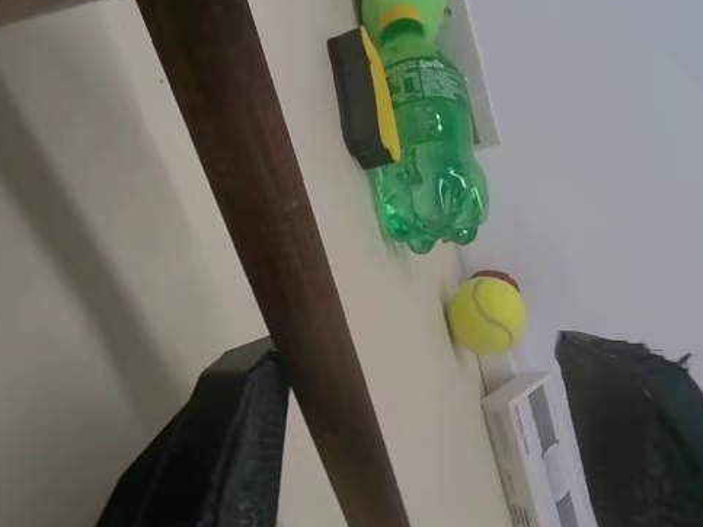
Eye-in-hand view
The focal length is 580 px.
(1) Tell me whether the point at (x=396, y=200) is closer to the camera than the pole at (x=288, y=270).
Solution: no
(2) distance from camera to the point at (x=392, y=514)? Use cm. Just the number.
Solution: 11.0
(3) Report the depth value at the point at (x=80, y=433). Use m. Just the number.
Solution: 0.089
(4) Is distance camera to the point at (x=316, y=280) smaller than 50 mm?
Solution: no
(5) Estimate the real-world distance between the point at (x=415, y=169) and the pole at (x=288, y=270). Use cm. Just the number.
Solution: 25.2
